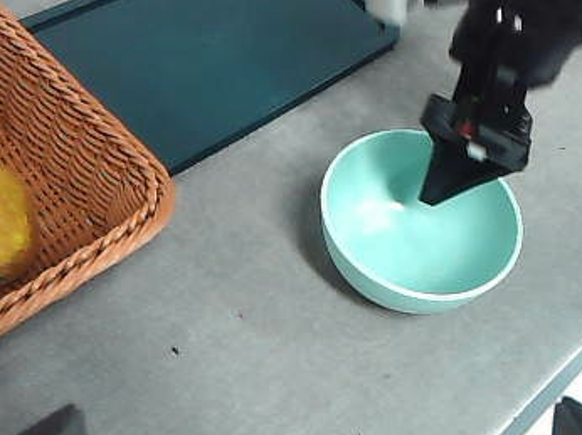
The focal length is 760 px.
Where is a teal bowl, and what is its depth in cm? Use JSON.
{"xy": [416, 256], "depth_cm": 48.4}
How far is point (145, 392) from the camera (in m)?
0.41
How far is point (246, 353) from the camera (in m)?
0.43
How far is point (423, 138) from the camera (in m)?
0.48
